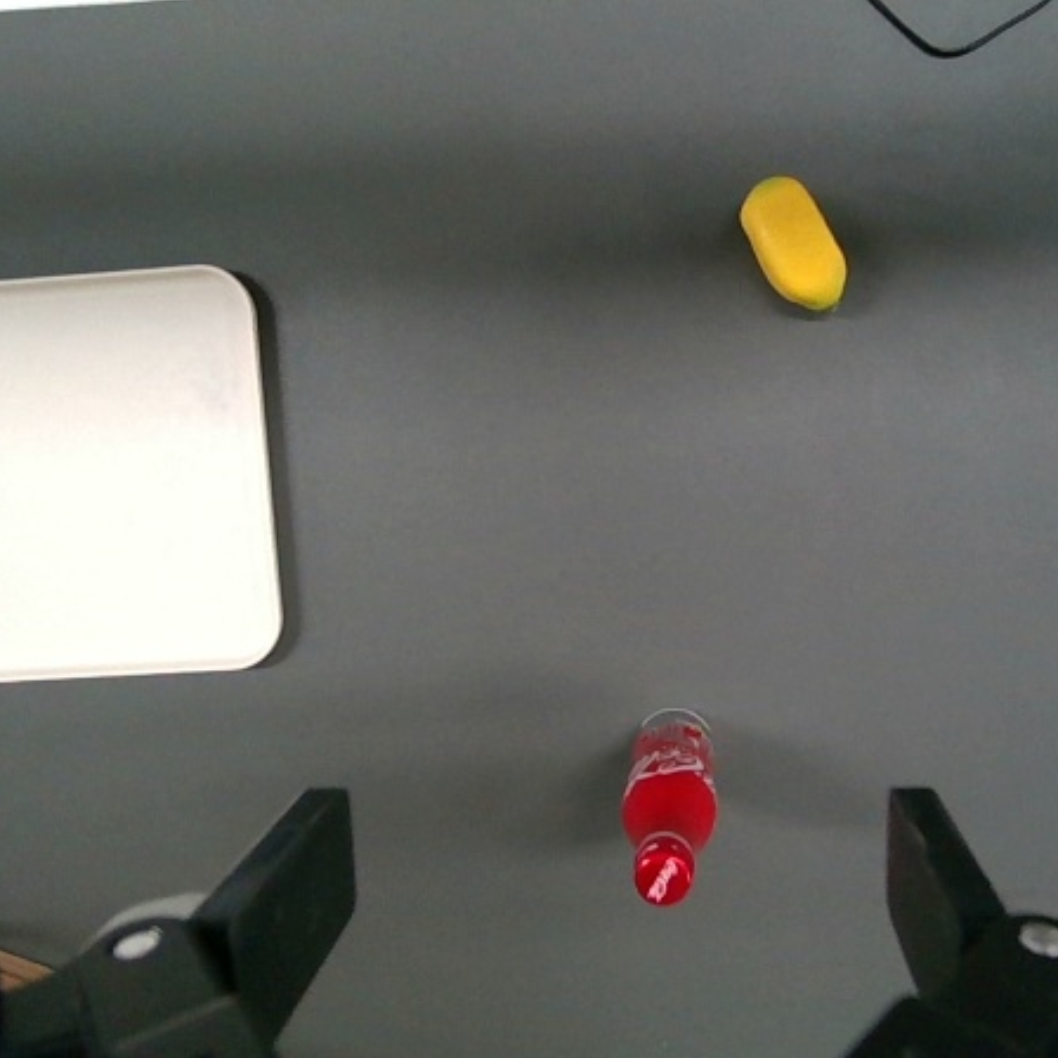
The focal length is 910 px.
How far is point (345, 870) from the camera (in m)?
0.144
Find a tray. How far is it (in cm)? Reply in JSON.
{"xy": [79, 475], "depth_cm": 60.6}
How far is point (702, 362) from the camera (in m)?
0.589
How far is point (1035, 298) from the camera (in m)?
0.580
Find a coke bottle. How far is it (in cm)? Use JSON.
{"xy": [667, 804], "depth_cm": 47.0}
